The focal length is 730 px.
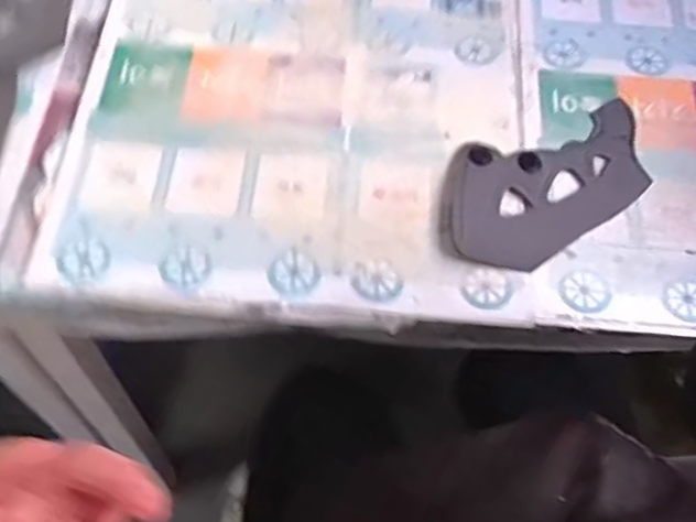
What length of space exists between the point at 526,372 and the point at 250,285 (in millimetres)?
377

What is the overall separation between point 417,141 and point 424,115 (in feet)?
0.112

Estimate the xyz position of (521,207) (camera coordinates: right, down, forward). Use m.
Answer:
(0.146, -0.045, 0.615)

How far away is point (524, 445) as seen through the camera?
2.395 ft

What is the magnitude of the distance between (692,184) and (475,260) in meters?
0.223

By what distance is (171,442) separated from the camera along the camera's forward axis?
4.064 feet

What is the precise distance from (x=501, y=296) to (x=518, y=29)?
330 mm

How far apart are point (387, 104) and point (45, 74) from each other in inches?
12.19

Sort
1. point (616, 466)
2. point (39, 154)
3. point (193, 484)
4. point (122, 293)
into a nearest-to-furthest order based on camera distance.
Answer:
point (122, 293), point (39, 154), point (616, 466), point (193, 484)

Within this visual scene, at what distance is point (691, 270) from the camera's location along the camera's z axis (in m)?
0.596

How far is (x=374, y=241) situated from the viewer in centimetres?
59.6

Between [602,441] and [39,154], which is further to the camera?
[602,441]

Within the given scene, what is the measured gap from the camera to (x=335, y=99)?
26.36 inches

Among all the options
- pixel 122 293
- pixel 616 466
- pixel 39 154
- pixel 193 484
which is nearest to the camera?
pixel 122 293

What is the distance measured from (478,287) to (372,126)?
0.181m

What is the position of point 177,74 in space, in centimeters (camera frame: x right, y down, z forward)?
(-15.9, -17.4, 68.3)

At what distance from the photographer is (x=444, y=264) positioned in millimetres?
580

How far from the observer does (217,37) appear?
0.703m

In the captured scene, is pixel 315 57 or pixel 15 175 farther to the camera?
pixel 315 57

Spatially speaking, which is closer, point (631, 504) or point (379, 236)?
point (379, 236)

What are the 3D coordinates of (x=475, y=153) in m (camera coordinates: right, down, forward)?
(0.109, -0.092, 0.630)

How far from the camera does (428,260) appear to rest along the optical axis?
584 millimetres

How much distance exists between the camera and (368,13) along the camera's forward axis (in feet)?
2.480
